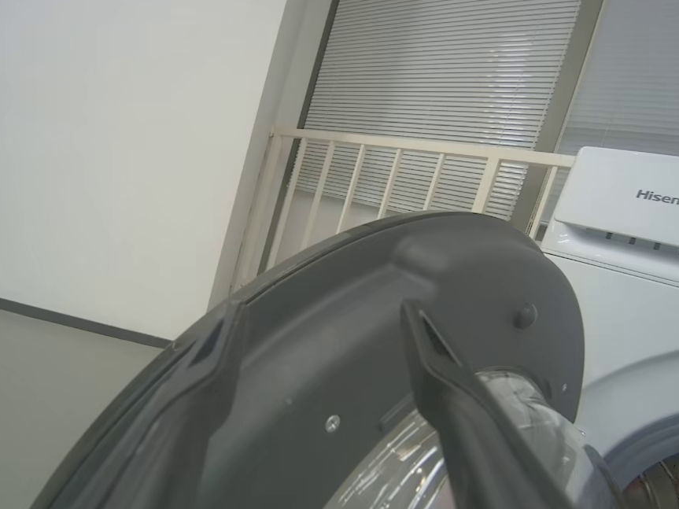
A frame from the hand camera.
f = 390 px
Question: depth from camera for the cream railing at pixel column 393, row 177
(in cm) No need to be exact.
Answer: 131

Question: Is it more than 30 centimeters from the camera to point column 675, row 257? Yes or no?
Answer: yes

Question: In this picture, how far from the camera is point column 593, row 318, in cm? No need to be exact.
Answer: 41

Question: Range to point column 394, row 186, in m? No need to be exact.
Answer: 1.31

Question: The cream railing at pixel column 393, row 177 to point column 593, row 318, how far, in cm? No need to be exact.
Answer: 96

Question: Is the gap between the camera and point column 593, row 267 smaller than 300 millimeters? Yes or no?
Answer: no

